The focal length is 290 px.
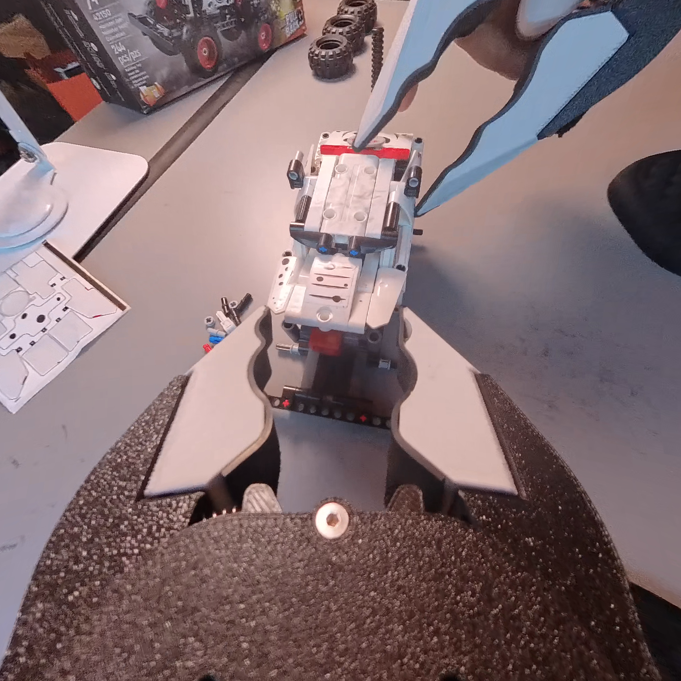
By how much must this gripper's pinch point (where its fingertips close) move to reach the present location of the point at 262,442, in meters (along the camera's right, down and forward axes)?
(-0.019, 0.040, -0.082)

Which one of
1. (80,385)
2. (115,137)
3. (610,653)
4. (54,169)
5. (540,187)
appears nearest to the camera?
(610,653)

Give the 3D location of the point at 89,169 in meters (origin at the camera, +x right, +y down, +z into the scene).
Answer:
(-0.278, -0.190, 0.316)

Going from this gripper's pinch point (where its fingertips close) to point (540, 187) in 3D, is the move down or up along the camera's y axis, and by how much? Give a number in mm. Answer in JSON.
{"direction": "up", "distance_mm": 124}

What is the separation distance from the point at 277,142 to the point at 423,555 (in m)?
0.38

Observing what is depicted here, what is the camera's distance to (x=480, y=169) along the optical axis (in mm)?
150

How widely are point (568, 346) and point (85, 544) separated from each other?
0.25 meters

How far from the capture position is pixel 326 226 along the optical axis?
146mm

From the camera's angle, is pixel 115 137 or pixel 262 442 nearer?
pixel 262 442

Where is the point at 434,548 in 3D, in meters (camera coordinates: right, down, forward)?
(0.016, 0.035, 0.049)

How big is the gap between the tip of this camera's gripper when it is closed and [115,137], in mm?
405

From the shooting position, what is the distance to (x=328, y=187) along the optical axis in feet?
0.51

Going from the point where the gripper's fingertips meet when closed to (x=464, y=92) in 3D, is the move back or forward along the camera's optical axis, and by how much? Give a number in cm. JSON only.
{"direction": "forward", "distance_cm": 17.6}

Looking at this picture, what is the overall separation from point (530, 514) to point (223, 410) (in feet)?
0.25

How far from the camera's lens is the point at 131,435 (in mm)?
73

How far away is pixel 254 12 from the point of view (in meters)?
0.36

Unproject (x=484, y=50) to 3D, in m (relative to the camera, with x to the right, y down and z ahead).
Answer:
(0.086, -0.173, 0.170)

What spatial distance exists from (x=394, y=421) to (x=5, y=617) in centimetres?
25.0

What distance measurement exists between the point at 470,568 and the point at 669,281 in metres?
0.29

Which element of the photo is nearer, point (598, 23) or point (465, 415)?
point (465, 415)

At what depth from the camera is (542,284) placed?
0.717 ft

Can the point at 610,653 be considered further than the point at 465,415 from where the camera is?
No

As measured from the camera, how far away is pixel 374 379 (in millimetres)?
197

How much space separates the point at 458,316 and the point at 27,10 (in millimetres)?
2132

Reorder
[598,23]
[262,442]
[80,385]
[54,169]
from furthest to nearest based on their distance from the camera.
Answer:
[54,169] > [80,385] > [598,23] > [262,442]

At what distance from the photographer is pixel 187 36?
1.101 feet

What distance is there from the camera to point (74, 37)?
315mm
